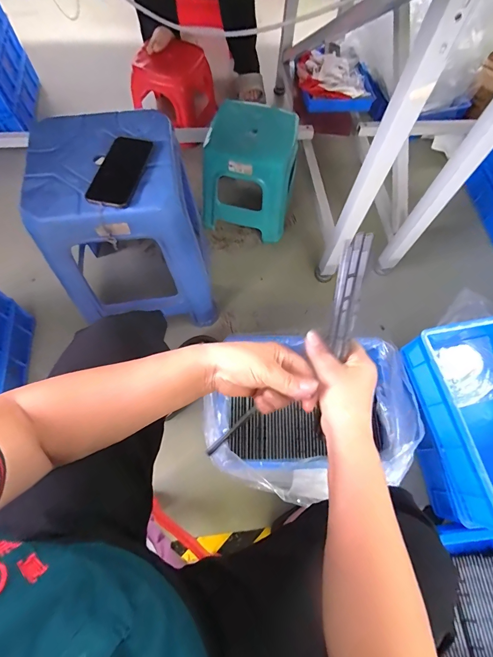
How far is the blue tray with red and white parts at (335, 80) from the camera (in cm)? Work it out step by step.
Opposite edges: (297, 86), (370, 86)
True span across the line of sight ~ 24.5 cm
Apparent span = 370 - 297 = 73 px
Focal length ~ 320 px
Depth = focal length * true span / apparent span = 320 * 24.5 / 73 = 107.4 cm
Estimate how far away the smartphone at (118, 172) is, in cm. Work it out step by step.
Opposite edges: (137, 138), (104, 205)
True span across the line of sight ~ 13.6 cm
Apparent span = sqrt((137 - 104)**2 + (205 - 138)**2) = 75 px
Depth = focal length * true span / apparent span = 320 * 13.6 / 75 = 58.0 cm
